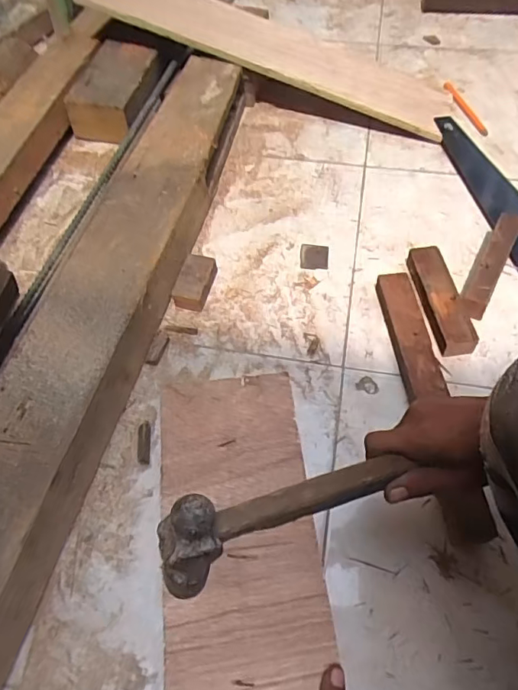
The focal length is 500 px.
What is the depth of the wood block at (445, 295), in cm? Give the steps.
Edge pixels: (421, 247), (463, 355)
Real span ≈ 15.6 cm
Apparent span = √((463 - 421)² + (355 - 247)²) = 116 px
Distance from the camera = focal length · real span / apparent span = 500 · 15.6 / 116 = 67.2 cm
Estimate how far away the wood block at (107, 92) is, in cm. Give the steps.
Edge pixels: (138, 45), (83, 140)
Real span ≈ 20.3 cm
Apparent span = √((138 - 83)² + (140 - 45)²) = 110 px
Distance from the camera = focal length · real span / apparent span = 500 · 20.3 / 110 = 92.3 cm
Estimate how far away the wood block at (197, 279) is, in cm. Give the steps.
Edge pixels: (204, 256), (184, 309)
Real span ≈ 8.2 cm
Apparent span = √((204 - 184)² + (309 - 256)²) = 57 px
Distance from the camera = focal length · real span / apparent span = 500 · 8.2 / 57 = 71.9 cm
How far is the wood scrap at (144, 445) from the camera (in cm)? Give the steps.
Edge pixels: (144, 421), (143, 465)
Real span ≈ 5.2 cm
Apparent span = √((144 - 143)² + (465 - 421)²) = 44 px
Distance from the camera = focal length · real span / apparent span = 500 · 5.2 / 44 = 59.1 cm
